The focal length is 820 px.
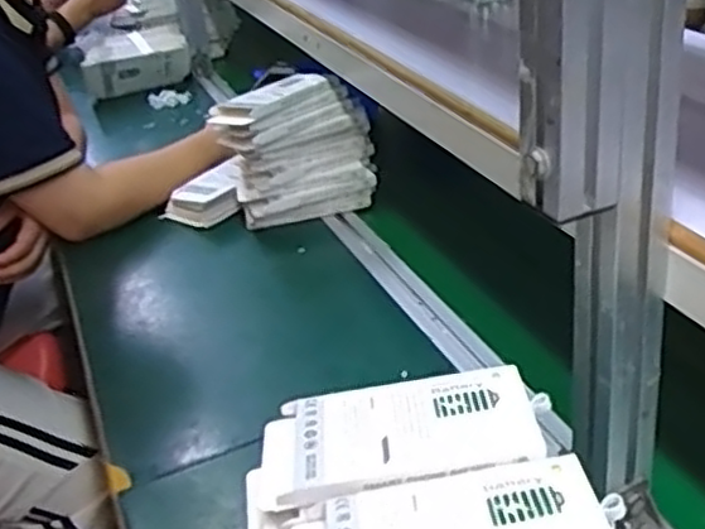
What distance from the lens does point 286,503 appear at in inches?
16.96

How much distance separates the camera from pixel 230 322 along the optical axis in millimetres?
847

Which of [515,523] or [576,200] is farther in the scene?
[576,200]

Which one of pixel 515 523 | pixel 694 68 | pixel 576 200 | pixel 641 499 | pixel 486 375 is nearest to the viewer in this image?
pixel 515 523

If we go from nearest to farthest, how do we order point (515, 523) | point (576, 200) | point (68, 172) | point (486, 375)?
point (515, 523) → point (576, 200) → point (486, 375) → point (68, 172)

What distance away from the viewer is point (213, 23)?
4.830 ft

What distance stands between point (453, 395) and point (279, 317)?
0.395m

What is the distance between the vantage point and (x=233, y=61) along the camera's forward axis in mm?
1552

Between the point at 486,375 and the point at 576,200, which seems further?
the point at 486,375

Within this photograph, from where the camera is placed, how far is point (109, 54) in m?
1.384

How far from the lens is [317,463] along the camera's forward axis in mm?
445

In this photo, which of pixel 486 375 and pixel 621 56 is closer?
pixel 621 56

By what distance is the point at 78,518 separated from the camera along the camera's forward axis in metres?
0.971

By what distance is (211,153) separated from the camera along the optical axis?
3.459 feet

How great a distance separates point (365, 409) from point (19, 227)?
2.072ft

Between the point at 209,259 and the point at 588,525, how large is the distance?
64.1 centimetres

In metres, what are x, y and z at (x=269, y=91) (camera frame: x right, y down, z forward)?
(-0.097, -0.203, 0.966)

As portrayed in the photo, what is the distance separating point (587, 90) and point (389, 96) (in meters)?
0.573

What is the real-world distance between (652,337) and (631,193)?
109mm

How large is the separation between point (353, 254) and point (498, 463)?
0.519 metres

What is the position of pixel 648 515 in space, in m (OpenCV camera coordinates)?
(0.200, 0.169, 0.551)

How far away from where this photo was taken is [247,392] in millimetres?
779

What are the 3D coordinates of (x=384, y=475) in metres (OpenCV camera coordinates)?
(0.017, 0.109, 0.434)
